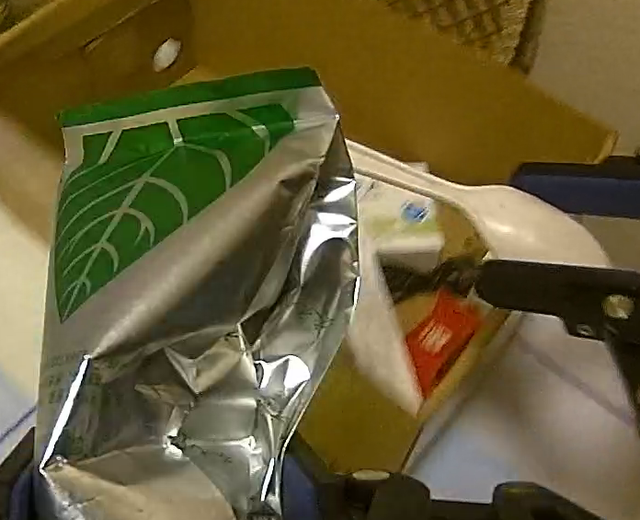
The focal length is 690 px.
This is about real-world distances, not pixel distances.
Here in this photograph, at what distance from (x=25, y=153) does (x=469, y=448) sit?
0.956 ft

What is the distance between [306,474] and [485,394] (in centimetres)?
29.4

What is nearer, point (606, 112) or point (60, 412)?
point (60, 412)

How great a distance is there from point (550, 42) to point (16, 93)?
0.73 metres

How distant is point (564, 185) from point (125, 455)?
16.8 cm

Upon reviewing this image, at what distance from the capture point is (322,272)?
13.4 cm

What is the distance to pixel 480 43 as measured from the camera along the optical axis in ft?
2.75

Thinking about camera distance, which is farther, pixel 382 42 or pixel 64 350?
pixel 382 42

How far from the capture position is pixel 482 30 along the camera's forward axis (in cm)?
82.8

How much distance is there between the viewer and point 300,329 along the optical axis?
131 millimetres

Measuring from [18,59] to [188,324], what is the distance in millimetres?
334

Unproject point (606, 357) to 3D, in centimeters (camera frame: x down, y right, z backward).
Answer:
(5.9, 18.4, -40.7)

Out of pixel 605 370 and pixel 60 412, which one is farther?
pixel 605 370

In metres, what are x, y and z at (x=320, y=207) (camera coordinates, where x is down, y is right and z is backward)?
(-0.010, 0.000, -0.134)

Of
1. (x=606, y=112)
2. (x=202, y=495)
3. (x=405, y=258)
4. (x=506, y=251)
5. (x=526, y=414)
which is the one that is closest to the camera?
(x=202, y=495)

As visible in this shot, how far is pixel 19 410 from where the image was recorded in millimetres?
354

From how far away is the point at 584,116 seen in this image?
35.8 centimetres

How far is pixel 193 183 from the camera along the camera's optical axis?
5.07 inches

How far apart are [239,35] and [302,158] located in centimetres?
39.9

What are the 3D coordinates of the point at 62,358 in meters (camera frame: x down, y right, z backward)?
(0.018, -0.045, -0.116)

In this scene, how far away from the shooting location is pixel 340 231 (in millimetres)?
136

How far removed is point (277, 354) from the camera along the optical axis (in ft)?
0.42

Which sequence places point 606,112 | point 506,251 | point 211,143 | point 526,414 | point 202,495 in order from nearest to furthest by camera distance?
point 202,495 → point 211,143 → point 506,251 → point 526,414 → point 606,112
